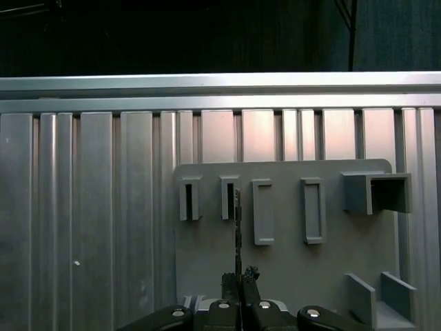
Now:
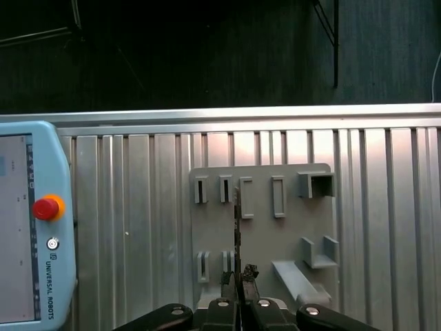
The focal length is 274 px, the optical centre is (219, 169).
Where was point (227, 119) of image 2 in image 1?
[232, 91]
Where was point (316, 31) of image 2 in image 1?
[329, 16]
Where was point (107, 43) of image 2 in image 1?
[93, 26]
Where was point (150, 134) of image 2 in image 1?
[114, 112]
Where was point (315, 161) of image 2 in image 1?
[368, 157]
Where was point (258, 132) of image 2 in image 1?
[280, 110]
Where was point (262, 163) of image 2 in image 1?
[286, 159]
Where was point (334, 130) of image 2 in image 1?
[396, 109]
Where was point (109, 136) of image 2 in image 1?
[50, 115]
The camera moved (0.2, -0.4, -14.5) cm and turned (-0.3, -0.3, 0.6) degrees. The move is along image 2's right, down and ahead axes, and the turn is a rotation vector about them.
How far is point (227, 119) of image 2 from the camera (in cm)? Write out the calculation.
Same point in image 1: (232, 91)
Lens distortion: small
With the camera's turn undone = (232, 91) rotated by (0.3, 0.3, -0.6) degrees = (233, 89)
Disparity in y = 89 - 119 = -30 px
Pixels from centre = 89 - 169 = -80 px
Depth = (focal length * move down - pixels from centre * move ahead) / disparity = (274 * (-0.4) - (-80) * (-14.5)) / (-30) = (-109.6 - 1160) / (-30) = -1269.6 / (-30) = 42.3 cm
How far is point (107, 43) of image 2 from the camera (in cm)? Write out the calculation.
Same point in image 1: (93, 26)
Lens distortion: small
With the camera's turn undone = (93, 26) rotated by (0.3, 0.3, -0.6) degrees = (93, 26)
Disparity in y = 26 - 43 = -17 px
Pixels from centre = 26 - 169 = -143 px
Depth = (focal length * move down - pixels from centre * move ahead) / disparity = (274 * (-0.4) - (-143) * (-14.5)) / (-17) = (-109.6 - 2073.5) / (-17) = -2183.1 / (-17) = 128.4 cm
